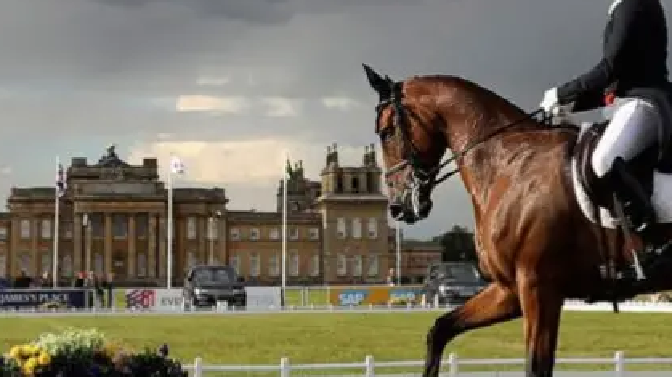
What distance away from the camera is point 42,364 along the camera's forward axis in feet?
42.1

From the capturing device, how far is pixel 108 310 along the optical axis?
54.7m

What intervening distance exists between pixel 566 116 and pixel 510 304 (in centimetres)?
144

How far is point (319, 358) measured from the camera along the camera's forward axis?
2467 cm

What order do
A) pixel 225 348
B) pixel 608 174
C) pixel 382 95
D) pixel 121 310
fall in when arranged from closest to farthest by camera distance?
pixel 608 174
pixel 382 95
pixel 225 348
pixel 121 310

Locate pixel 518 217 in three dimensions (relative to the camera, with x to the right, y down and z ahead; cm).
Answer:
(123, 19, 866)

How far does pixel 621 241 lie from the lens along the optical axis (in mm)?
8535

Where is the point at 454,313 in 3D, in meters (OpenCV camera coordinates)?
(0.86, 0.90, 9.31)

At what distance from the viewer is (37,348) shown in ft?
42.8

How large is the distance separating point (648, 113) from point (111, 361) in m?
6.79

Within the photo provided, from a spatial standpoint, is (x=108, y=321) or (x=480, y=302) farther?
(x=108, y=321)

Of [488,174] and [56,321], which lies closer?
[488,174]

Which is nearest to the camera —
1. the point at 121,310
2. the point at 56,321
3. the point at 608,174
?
the point at 608,174

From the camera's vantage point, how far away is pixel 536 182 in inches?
345

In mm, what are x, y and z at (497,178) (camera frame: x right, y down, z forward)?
(1142, -68, 9089)

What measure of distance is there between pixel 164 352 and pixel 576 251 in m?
6.08

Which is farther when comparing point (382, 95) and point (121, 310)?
point (121, 310)

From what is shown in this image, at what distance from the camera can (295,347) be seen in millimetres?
28444

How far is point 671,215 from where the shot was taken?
8.49 metres

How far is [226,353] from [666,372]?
34.4 ft

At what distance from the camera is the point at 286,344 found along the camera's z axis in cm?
2970

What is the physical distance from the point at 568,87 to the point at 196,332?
28150 millimetres

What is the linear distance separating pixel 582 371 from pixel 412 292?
50.1m
